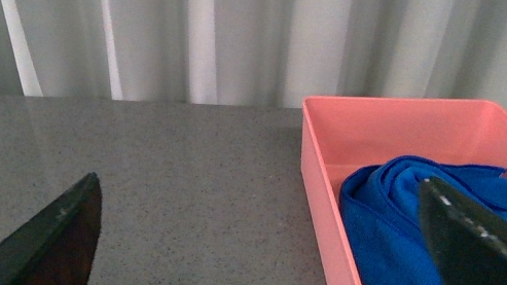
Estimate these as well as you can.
[request] Where does the towel located at <409, 238> sit relative to the end effector, in its frame, along all three axes?
[reply] It's 16.2 centimetres right, 22.2 centimetres down and 17.4 centimetres forward.
[request] Is the bin located at <321, 183> beyond where the jaws end up after a 40 centimetres advance along their pointing direction? True or false?
[reply] false
[request] Quick one: lateral offset from the jaws to the bin located at <321, 183>?
[reply] Estimate: 8.9 centimetres right.
